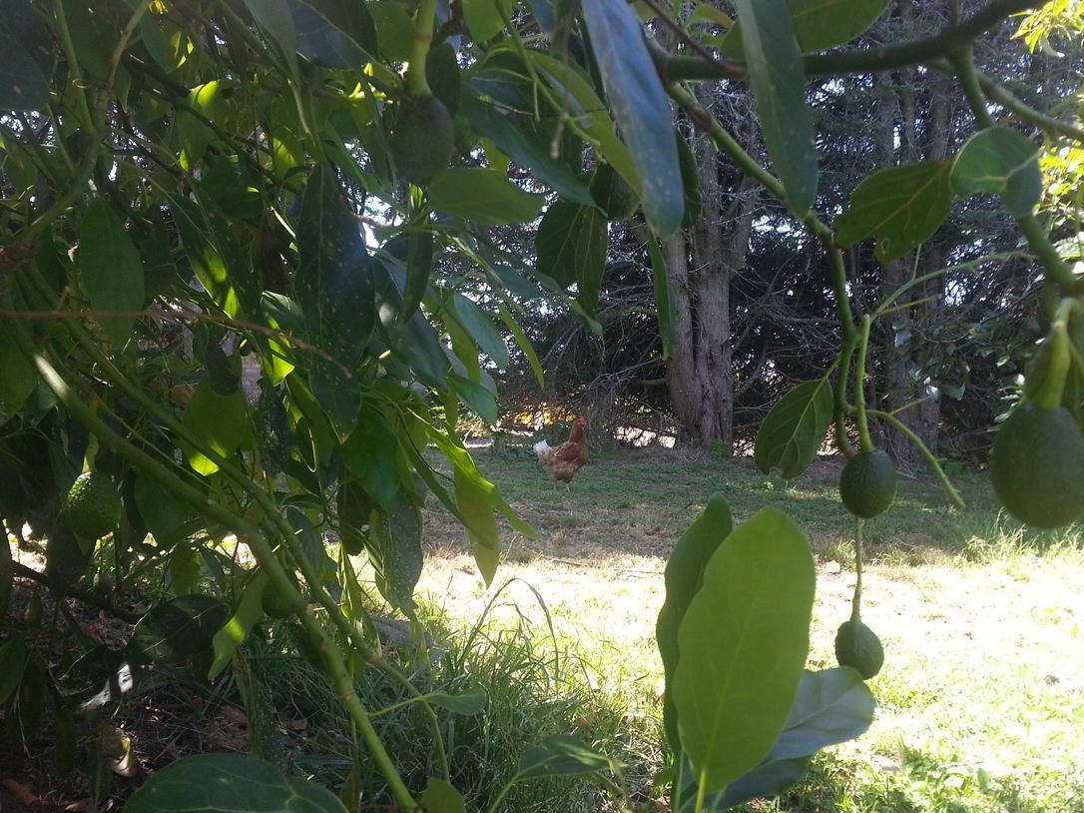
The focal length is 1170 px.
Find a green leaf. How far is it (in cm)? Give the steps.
Location: (744, 648)
Endpoints: (708, 792), (778, 509)
Apparent span = sqrt((778 - 708)^2 + (792 - 509)^2) = 292 px
Physical span ≈ 16.7 cm
Distance from the camera = focal length * physical span / apparent span = 1170 * 16.7 / 292 = 66.9 cm
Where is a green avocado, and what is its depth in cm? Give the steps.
Location: (1042, 466)
Endpoints: (1025, 403), (1060, 526)
Apparent span = sqrt((1060 - 1025)^2 + (526 - 403)^2) = 128 px
Physical span ≈ 6.5 cm
Distance from the camera = focal length * physical span / apparent span = 1170 * 6.5 / 128 = 59.4 cm
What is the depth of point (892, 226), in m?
0.78
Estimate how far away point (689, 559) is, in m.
0.83
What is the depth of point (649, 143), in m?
0.54
